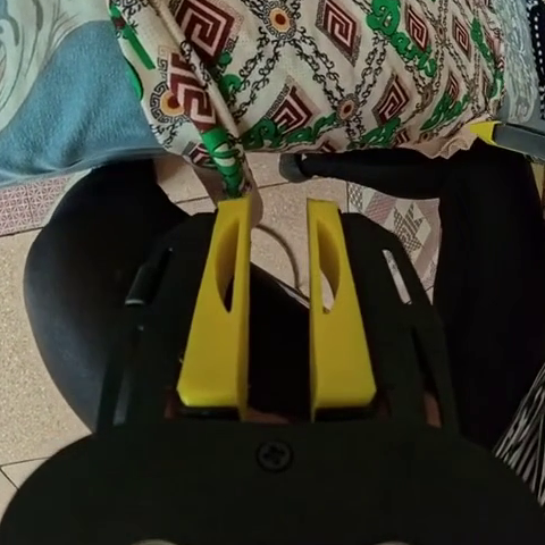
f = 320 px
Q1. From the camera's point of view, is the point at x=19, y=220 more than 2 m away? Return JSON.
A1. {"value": false}

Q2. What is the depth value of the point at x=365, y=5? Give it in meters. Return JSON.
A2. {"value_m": 0.252}

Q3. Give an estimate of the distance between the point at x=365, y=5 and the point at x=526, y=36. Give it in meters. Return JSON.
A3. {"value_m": 0.796}

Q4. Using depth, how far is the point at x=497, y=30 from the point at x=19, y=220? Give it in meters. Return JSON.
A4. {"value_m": 1.265}

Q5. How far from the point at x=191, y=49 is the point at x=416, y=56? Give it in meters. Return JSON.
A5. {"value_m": 0.288}

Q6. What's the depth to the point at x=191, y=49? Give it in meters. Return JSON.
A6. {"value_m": 0.175}

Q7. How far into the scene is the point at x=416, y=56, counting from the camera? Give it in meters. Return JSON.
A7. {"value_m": 0.304}

